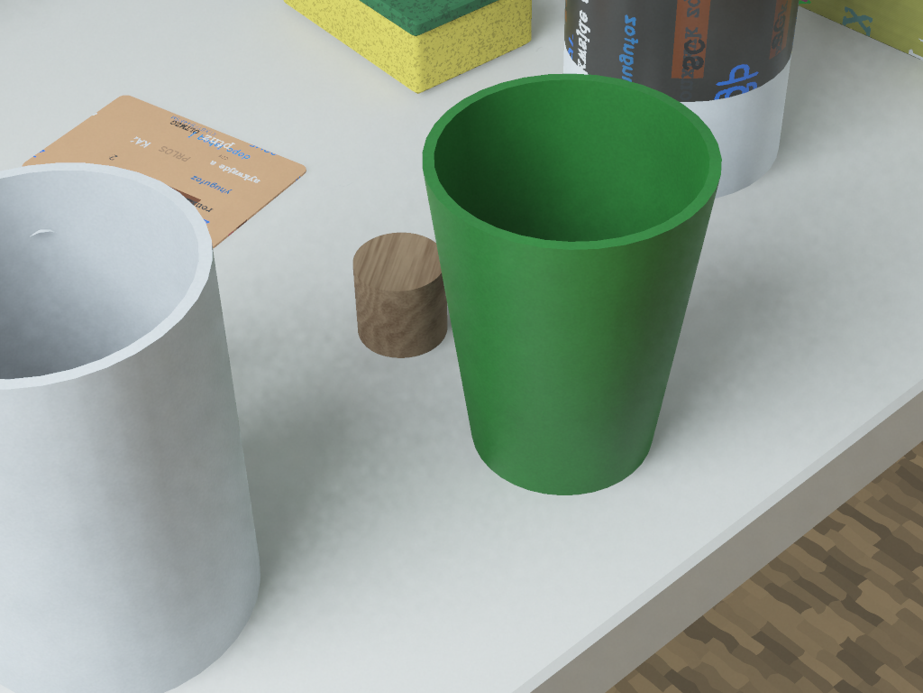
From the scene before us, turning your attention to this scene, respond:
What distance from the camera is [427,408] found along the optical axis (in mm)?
485

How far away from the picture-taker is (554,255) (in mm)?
388

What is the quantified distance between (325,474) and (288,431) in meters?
0.021

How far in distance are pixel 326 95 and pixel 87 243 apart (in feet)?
0.710

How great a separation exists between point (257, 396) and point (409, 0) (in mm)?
180

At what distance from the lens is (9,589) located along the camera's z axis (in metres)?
0.380

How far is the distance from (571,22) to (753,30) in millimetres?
60

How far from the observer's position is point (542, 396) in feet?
1.402

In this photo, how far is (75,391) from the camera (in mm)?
340

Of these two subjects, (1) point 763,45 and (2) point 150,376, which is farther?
(1) point 763,45

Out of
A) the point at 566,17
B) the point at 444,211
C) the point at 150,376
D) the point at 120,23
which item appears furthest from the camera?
the point at 120,23

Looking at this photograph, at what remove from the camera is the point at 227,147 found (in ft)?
1.910

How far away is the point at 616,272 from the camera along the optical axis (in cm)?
39.3

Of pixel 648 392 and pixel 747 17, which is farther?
pixel 747 17

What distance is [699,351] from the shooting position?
1.644 ft

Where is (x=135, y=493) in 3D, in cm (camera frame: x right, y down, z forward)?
(-7.2, 3.2, 36.5)

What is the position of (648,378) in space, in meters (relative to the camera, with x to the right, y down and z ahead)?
(0.049, 0.008, 0.433)
